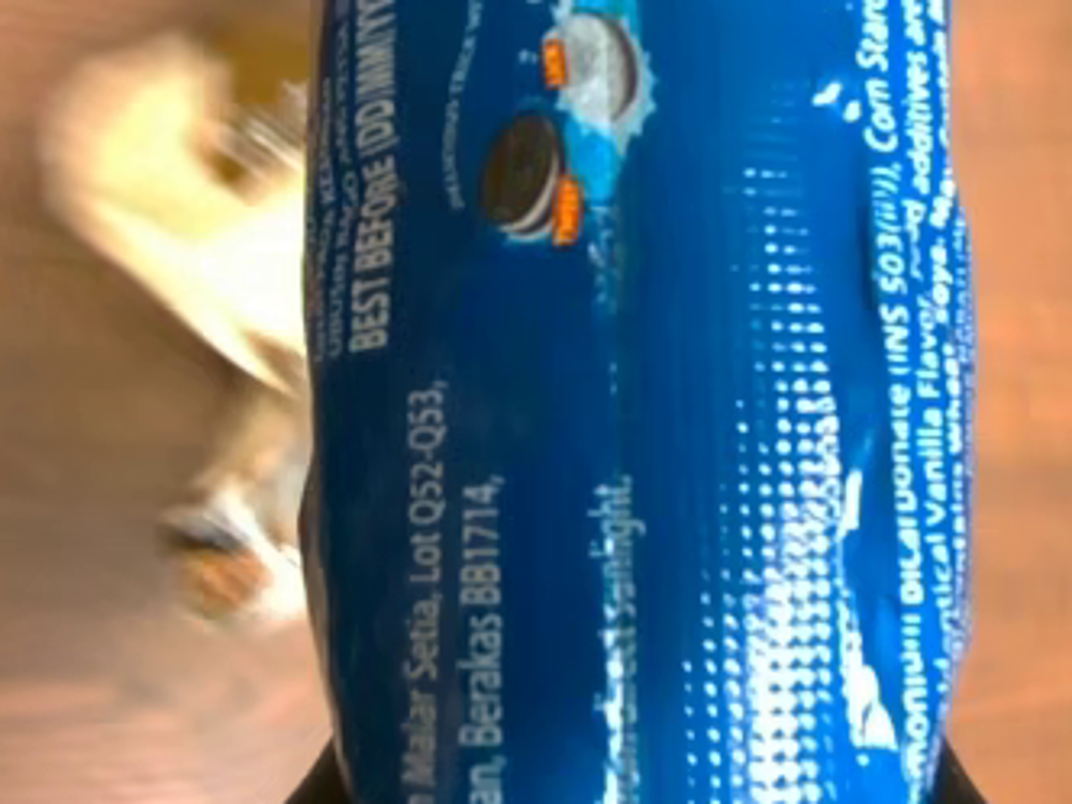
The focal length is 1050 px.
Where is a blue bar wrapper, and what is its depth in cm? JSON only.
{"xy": [640, 314], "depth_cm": 6.2}
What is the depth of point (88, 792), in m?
0.38
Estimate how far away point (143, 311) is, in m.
0.37
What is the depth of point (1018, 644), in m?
0.47
